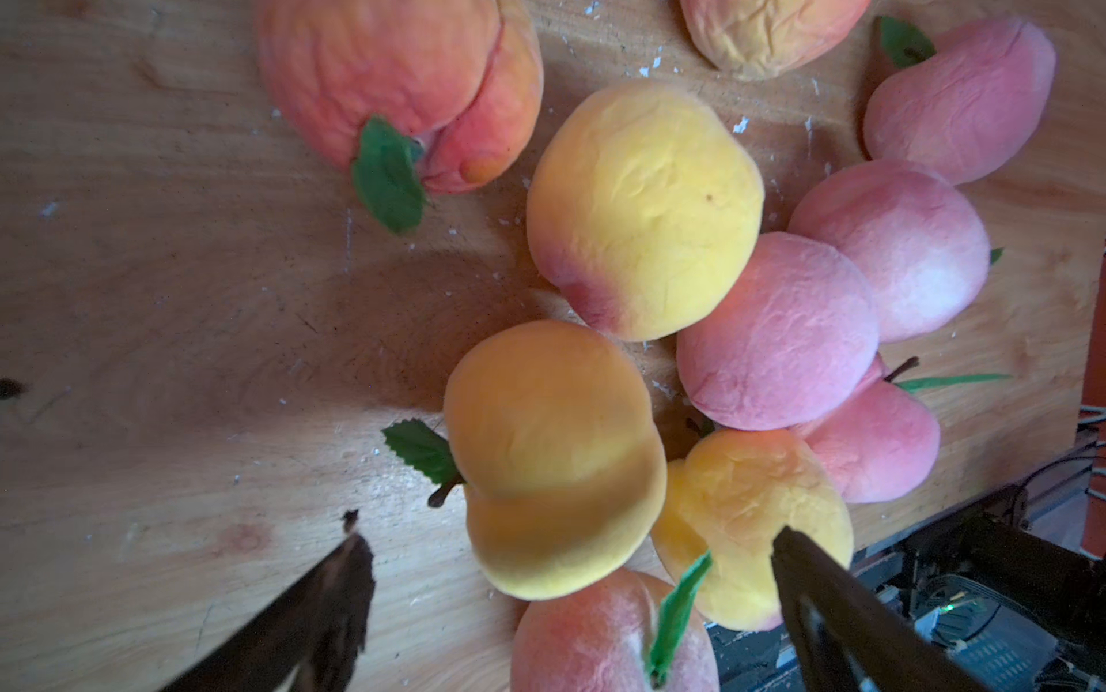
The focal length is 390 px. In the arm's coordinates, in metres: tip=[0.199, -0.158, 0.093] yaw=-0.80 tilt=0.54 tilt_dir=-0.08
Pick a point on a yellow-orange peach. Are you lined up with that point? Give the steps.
Yellow-orange peach: at (557, 455)
Spot straight below the gripper: (545, 534)
Error right in the image ≈ 0.004 m
Error up in the image ≈ 0.018 m
Image right, in the arm's axes = (cos(yaw), sin(yaw)) = (cos(-0.80), sin(-0.80)) = (0.697, -0.717)
Image up, in the arm's axes = (-sin(yaw), cos(yaw)) = (0.717, 0.697)
Move = error right * image right + error up * image up = 0.004 * (0.697, -0.717) + 0.018 * (0.717, 0.697) = (0.016, 0.010) m
New position = tip + move = (0.199, -0.158) + (0.016, 0.010) = (0.215, -0.148) m
Length of the move = sqrt(0.016^2 + 0.010^2) = 0.019 m
Lined up (within 0.02 m)? 0.019 < 0.02, so yes
